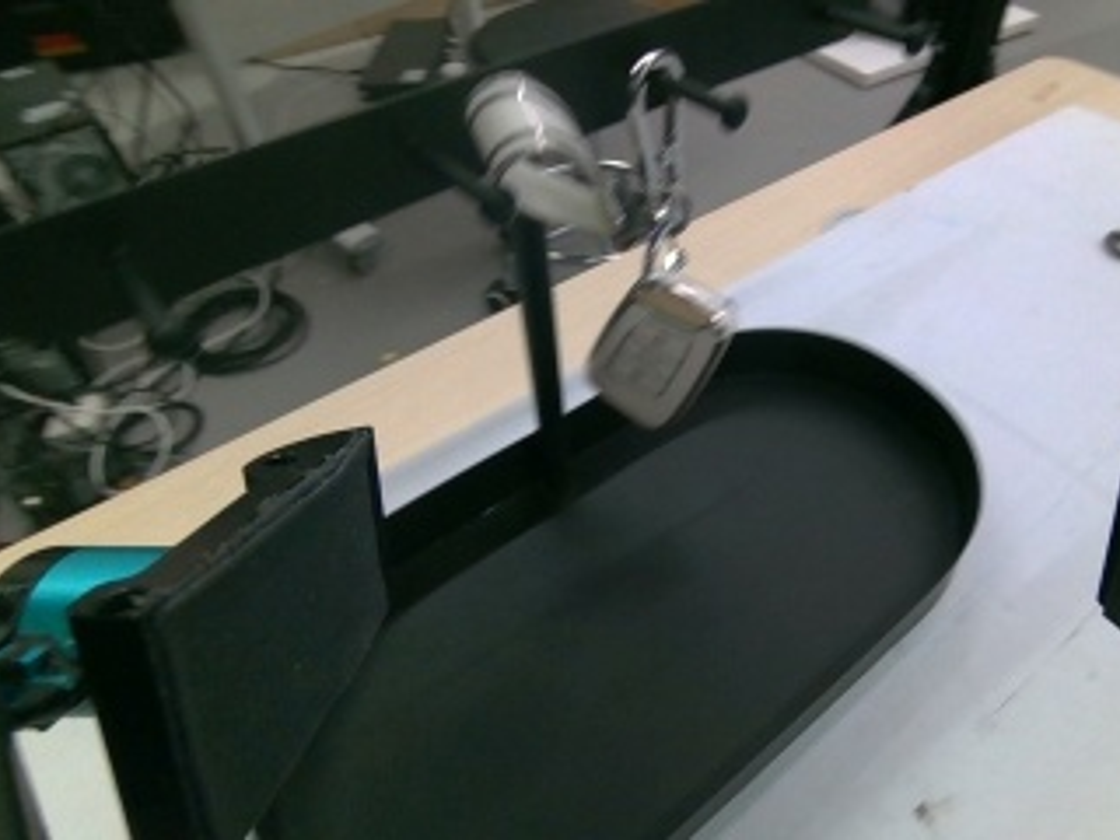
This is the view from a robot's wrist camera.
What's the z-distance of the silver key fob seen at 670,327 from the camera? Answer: The camera sees the silver key fob seen at 670,327 at a depth of 26 cm.
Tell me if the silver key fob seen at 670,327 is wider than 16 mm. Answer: yes
